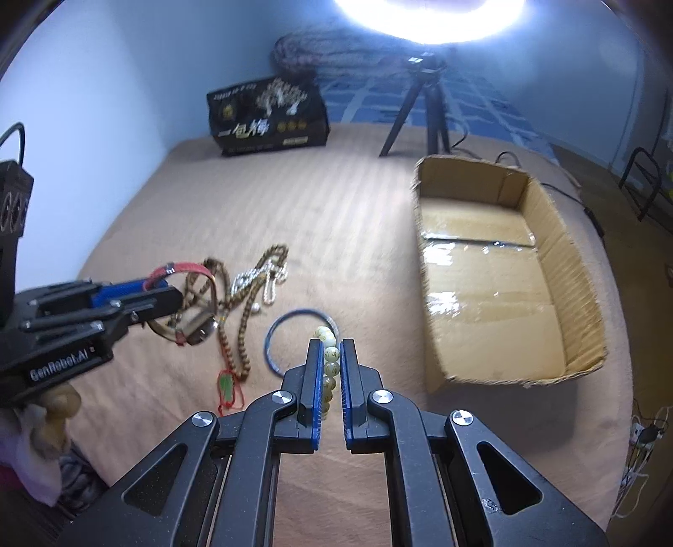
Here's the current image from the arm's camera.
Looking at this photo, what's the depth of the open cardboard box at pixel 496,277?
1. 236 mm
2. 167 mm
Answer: 1
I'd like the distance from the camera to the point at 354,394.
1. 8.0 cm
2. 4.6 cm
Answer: 1
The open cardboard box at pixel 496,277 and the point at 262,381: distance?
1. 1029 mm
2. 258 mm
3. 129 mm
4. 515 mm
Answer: 2
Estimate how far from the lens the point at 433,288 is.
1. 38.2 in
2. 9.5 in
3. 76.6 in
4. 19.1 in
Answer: 2
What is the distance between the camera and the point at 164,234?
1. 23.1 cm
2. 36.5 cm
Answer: 2
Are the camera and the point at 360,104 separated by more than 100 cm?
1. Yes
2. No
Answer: 2
